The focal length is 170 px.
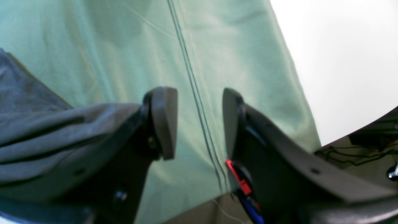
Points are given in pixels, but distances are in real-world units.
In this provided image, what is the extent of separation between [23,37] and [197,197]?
311 mm

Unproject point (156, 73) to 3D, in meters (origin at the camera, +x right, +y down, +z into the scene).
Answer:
(-0.060, -0.055, 0.247)

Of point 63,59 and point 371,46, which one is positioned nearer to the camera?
point 63,59

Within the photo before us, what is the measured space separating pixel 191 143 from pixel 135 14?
0.678 feet

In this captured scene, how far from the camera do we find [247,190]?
239 mm

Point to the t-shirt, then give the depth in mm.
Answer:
(38, 137), 200 mm

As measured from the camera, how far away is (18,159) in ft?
0.63

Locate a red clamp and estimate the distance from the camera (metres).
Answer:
(239, 178), 0.238 metres

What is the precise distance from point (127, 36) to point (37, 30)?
0.11 meters

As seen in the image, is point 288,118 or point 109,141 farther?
point 288,118

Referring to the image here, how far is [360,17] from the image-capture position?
0.34 metres

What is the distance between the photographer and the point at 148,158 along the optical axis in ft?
0.30

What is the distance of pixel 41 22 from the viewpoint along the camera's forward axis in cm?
22.8

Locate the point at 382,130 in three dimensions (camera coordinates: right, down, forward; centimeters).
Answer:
(62.7, 6.4, 57.8)

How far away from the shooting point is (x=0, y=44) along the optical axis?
21.4 cm

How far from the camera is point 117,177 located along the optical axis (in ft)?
0.21

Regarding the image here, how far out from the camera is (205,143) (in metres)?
0.24

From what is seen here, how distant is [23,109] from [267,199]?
0.928 feet

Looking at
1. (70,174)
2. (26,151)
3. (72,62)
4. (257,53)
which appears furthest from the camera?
(257,53)
